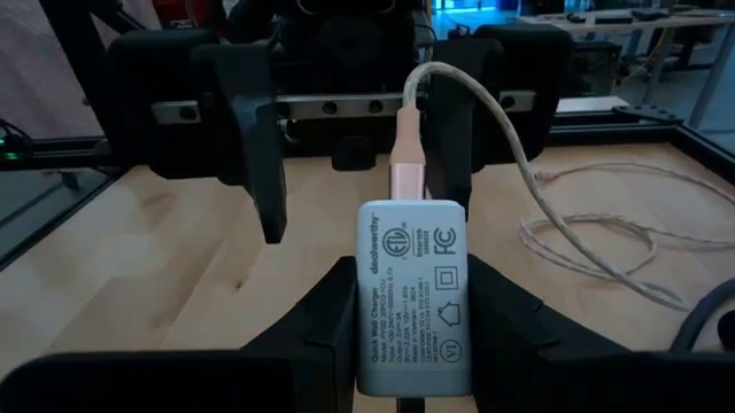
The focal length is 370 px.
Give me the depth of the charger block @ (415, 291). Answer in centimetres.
The charger block @ (415, 291) sits about 8.6 centimetres away.
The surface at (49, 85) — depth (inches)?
The camera is 72.2 inches from the surface at (49, 85).
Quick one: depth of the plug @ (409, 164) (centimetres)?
That's 10.0 centimetres.
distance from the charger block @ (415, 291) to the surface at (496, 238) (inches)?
About 10.3 inches apart.
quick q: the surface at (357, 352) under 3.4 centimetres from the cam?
nope
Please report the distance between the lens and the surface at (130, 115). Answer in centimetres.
Close to 14.8 centimetres.
